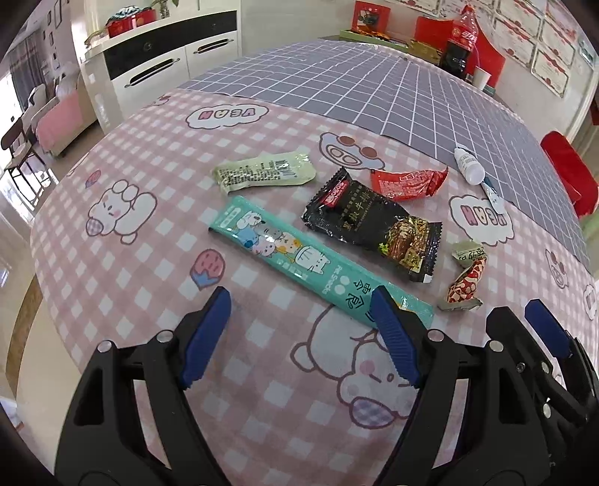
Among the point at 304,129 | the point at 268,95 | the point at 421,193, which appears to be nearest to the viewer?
the point at 421,193

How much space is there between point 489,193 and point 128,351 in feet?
1.01

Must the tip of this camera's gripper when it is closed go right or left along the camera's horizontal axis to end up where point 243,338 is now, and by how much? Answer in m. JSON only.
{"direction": "left", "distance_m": 0.030}

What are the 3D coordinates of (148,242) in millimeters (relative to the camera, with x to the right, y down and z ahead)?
(-107, 8, 137)

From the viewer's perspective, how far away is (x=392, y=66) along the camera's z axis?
17.51 inches

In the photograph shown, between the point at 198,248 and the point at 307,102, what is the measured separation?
22.2cm

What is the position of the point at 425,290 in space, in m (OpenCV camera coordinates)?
(0.080, 0.039, 0.131)

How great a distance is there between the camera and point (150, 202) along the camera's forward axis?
0.515 feet

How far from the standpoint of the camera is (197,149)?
0.638ft

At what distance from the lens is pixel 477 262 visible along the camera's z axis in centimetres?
12.9

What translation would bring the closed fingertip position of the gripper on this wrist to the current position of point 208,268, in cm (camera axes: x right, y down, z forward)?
(-5.6, -1.2, 0.1)

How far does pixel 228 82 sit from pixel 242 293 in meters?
0.33

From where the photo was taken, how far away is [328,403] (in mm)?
93

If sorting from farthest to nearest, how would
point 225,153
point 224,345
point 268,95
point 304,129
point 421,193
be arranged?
point 268,95 → point 304,129 → point 225,153 → point 421,193 → point 224,345

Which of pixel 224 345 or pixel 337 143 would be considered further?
pixel 337 143

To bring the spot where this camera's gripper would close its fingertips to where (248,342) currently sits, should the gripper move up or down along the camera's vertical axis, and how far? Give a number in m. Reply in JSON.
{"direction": "down", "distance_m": 0.024}

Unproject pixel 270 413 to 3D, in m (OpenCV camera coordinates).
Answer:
(-0.015, 0.091, 0.089)

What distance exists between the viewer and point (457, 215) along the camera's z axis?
170 millimetres

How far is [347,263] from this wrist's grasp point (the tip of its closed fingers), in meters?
0.03

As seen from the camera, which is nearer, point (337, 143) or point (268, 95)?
point (337, 143)

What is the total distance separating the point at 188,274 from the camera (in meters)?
0.13

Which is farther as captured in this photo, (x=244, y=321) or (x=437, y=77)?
(x=437, y=77)

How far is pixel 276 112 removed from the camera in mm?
238

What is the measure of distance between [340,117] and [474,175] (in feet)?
0.53

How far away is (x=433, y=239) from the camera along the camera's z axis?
14.3 centimetres

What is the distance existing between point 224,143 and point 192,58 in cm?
116.7

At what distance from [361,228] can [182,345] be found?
0.12 metres
